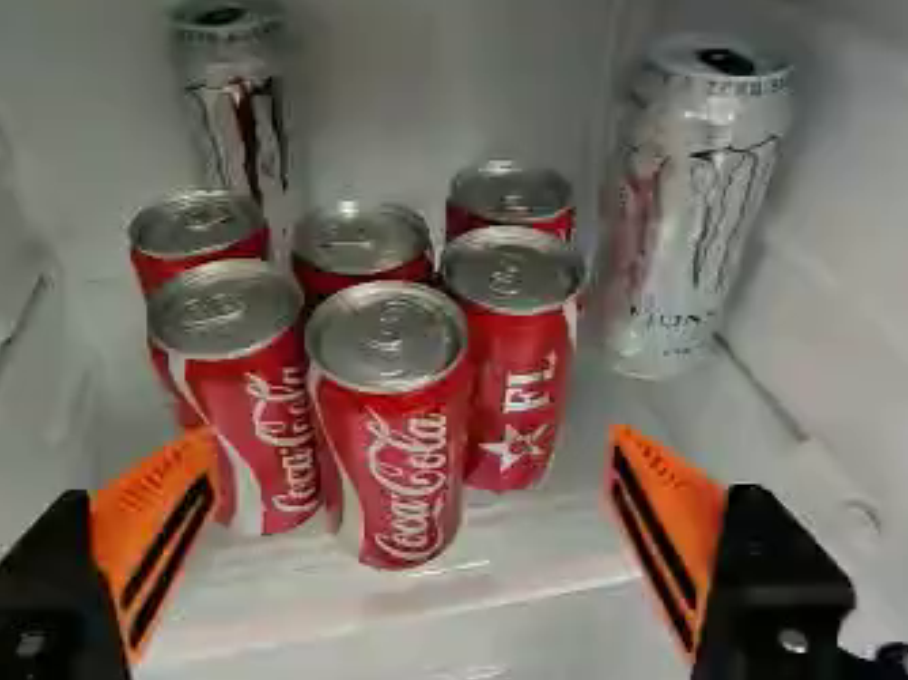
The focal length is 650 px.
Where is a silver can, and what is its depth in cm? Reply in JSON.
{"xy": [702, 118], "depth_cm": 24.7}
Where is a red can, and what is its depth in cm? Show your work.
Position in the image: (390, 390)
Edges: (321, 430), (465, 421)
Span in the image = √((465 − 321)² + (430 − 421)²) = 144 px
Physical span ≈ 4.6 cm
Depth = focal length × physical span ÷ span in the image = 650 × 4.6 ÷ 144 = 20.8 cm
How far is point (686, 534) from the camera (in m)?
0.144
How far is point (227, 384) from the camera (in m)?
0.212
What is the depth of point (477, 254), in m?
0.245
